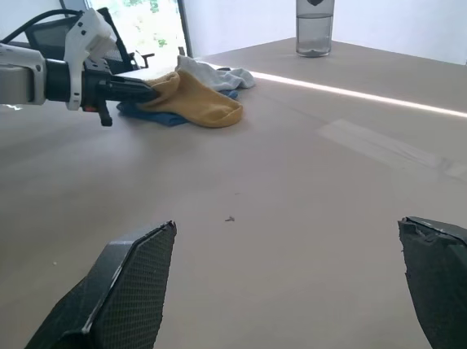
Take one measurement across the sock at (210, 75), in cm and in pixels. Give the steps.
Actual span ≈ 14.1 cm
Endpoints: (176, 68), (254, 84)
Span in pixels = √((254 - 176)² + (84 - 68)²) = 80 px
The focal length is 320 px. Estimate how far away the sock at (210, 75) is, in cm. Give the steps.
Distance from the camera = focal length · actual span / span in pixels = 320 · 14.1 / 80 = 56.4 cm
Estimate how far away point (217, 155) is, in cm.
37.7
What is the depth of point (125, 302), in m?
0.066
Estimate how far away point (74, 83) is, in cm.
39.9
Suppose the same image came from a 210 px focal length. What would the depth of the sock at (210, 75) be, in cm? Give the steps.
Distance from the camera = focal length · actual span / span in pixels = 210 · 14.1 / 80 = 37.0 cm
